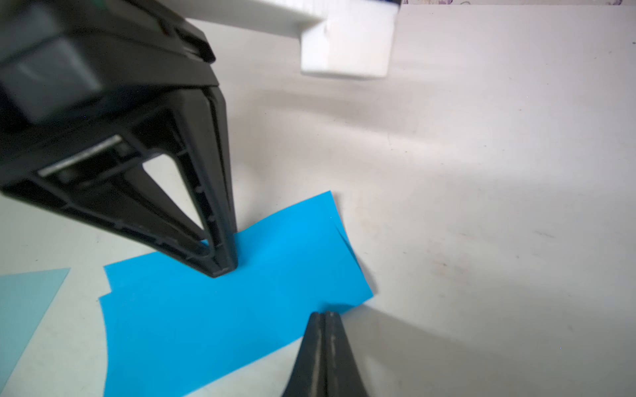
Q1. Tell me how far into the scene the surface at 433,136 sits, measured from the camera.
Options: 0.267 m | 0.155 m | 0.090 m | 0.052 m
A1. 0.155 m

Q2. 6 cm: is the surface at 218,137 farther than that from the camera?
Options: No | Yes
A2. Yes

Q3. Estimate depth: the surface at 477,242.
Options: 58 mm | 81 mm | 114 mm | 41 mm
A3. 114 mm

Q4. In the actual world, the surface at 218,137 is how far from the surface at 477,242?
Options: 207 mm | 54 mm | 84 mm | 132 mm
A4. 132 mm

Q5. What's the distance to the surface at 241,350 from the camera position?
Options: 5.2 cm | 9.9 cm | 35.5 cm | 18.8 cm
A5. 9.9 cm

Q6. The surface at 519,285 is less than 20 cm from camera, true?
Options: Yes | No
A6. Yes

